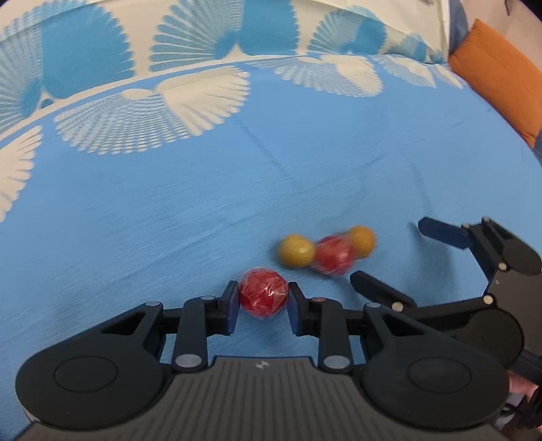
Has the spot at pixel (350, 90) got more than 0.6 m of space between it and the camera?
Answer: no
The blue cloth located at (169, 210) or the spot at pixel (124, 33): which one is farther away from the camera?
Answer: the spot at pixel (124, 33)
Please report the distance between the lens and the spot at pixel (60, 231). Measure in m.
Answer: 0.164 m
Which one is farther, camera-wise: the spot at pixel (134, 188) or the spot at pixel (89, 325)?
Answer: the spot at pixel (134, 188)
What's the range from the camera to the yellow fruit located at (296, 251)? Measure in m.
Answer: 0.171 m
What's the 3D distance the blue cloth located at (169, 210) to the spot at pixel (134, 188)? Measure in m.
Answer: 0.043 m
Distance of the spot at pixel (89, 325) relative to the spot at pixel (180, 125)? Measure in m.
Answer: 0.210 m
